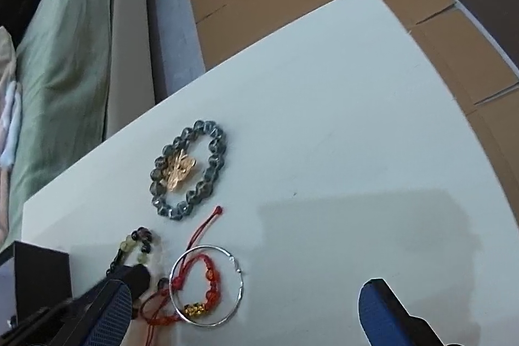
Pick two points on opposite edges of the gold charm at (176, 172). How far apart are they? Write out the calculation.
Physical size ≈ 2.7 cm
Edge pixels: (166, 187), (189, 156)
Size in pixels = √((189 - 166)² + (187 - 156)²) = 39 px
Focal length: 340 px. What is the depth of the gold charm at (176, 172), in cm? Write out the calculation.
Depth = focal length · physical size / size in pixels = 340 · 2.7 / 39 = 23.5 cm
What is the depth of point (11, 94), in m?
0.52
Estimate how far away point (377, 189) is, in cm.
16.5
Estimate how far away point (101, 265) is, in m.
0.26
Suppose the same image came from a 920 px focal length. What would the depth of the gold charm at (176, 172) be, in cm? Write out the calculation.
Depth = focal length · physical size / size in pixels = 920 · 2.7 / 39 = 63.7 cm
